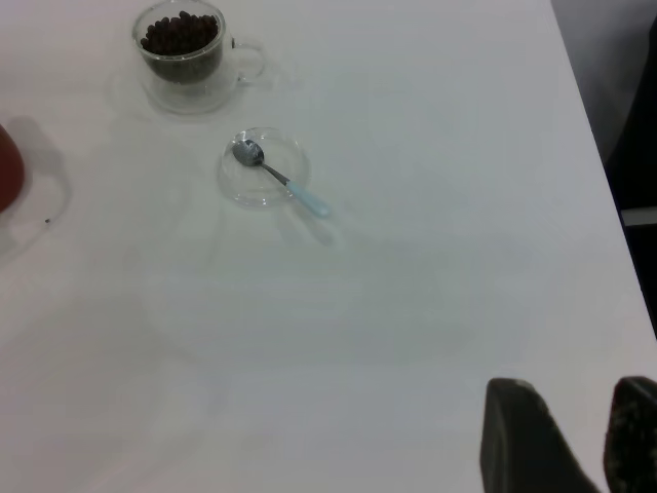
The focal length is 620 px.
Quick one: depth of the point at (80, 101), in millimeters? A rough figure will do.
The range from the camera to the point at (80, 101) is 629 mm.
Compare the depth of the spoon seen at (276, 177) and the point at (35, 440); which is closer to the camera?
Out of the spoon seen at (276, 177) and the point at (35, 440), closest to the camera is the point at (35, 440).
What's the depth of the point at (629, 330) in this frame, in millimeters? A rough figure will do.
The point at (629, 330) is at a depth of 499 mm.
How far from the point at (49, 36) is the point at (227, 178), in millimeters? A rough figure will do.
Measured point to point, the point at (227, 178) and the point at (49, 36) are 279 mm apart.
Tell me the distance from the viewpoint to the point at (49, 36). In millimeters, please. A rough figure will do.
The point at (49, 36) has a depth from the camera of 677 mm.
